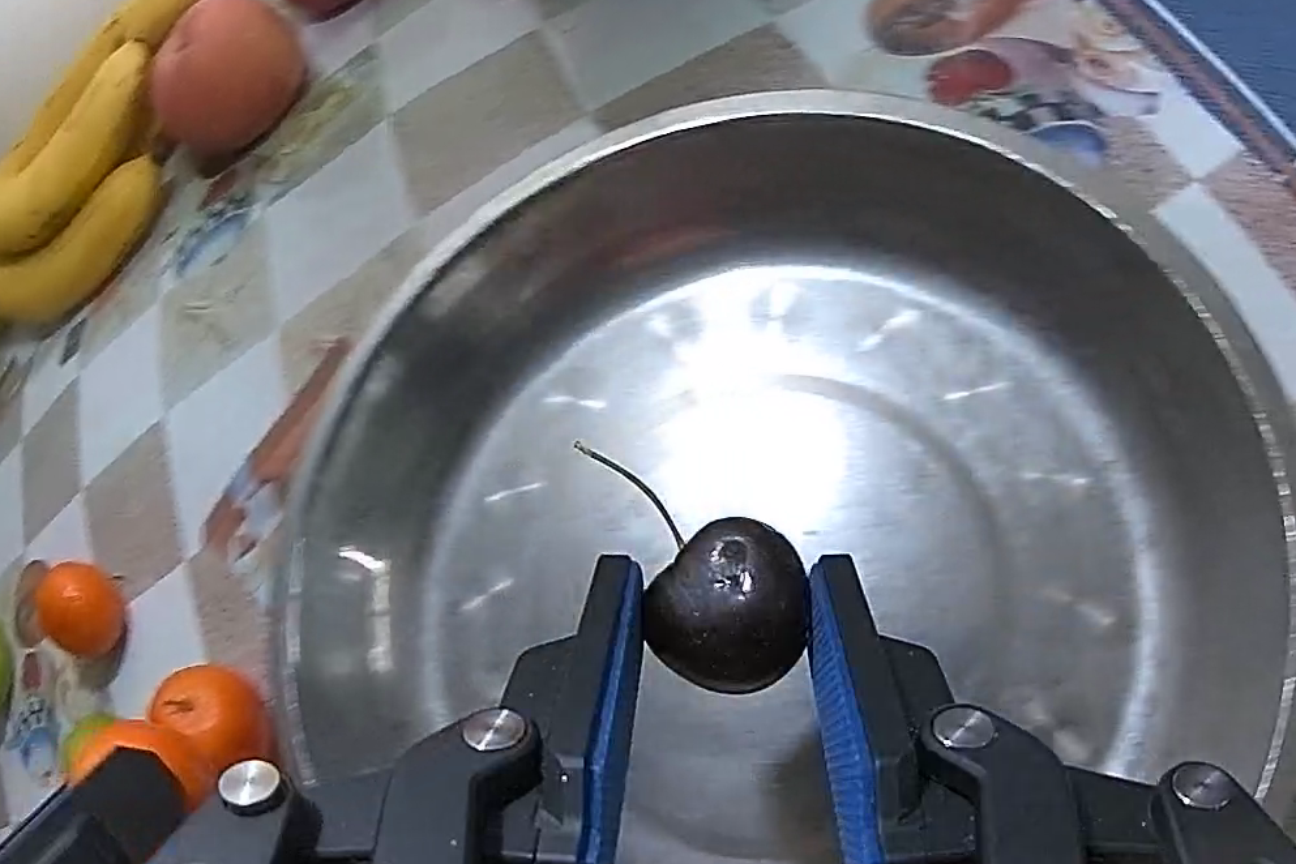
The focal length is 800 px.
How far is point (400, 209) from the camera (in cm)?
25.6
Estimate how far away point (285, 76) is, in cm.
29.4
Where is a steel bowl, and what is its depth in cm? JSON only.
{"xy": [1288, 522], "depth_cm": 11.9}
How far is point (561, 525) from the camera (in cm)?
19.8
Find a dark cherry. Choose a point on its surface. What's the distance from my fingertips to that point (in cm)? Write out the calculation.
Where the fingertips would meet: at (721, 594), depth: about 12.9 cm
Dark cherry: at (727, 623), depth: about 11.8 cm
Forward = object depth - fingertip depth = 11.8 - 12.9 = -1.1 cm
Right of the fingertips: about 0.1 cm
Down from the fingertips: about 0.1 cm
Straight-line distance = sqrt(forward^2 + right^2 + down^2) = sqrt((-1.1)^2 + 0.1^2 + 0.1^2) = 1.1 cm
